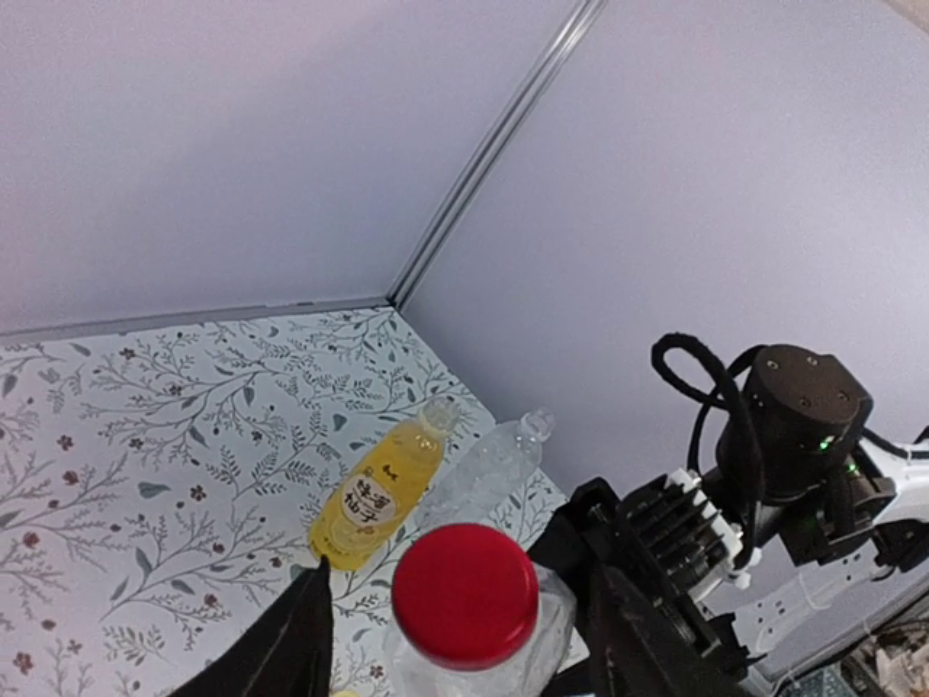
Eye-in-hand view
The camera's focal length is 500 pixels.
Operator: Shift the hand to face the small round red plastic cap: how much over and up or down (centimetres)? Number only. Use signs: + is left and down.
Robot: (-0.1, -0.4)
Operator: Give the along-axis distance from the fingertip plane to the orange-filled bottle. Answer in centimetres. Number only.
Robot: 23.1
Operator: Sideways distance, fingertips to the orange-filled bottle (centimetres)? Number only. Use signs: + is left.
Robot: +6.0
